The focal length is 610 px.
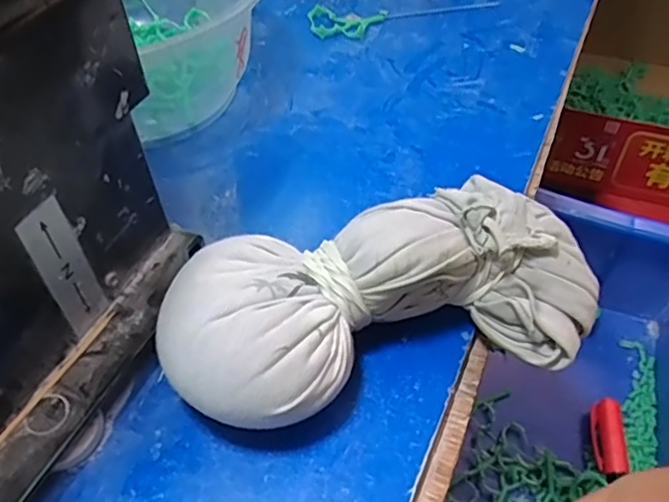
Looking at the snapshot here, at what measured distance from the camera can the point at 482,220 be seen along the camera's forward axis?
0.19 meters

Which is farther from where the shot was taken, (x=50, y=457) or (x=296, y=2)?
(x=296, y=2)

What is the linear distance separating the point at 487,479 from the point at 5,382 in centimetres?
24.0

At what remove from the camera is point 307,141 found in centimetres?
27.7

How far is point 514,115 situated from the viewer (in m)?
0.28

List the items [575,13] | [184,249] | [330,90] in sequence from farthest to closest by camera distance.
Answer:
[575,13]
[330,90]
[184,249]

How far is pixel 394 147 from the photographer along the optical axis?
27.2cm

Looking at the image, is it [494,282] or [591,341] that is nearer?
[494,282]

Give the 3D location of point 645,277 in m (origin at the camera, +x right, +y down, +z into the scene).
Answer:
(0.180, 0.015, 0.348)

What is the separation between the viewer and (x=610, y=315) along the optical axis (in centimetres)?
37.4

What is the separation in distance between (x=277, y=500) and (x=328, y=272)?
0.07 m

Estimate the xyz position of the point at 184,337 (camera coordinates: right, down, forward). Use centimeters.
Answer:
(-4.2, 2.4, 17.3)

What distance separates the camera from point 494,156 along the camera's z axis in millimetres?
267

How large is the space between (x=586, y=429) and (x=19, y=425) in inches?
11.24

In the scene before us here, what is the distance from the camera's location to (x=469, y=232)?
7.46 inches

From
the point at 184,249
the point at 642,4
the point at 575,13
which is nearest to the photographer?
the point at 184,249

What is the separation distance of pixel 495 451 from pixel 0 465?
0.24m

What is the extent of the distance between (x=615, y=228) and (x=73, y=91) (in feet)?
0.93

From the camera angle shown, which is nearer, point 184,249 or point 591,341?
point 184,249

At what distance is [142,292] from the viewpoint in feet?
0.68

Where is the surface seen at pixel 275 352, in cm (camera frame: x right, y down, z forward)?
(-1.6, 2.8, 16.7)

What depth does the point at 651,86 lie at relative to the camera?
759mm
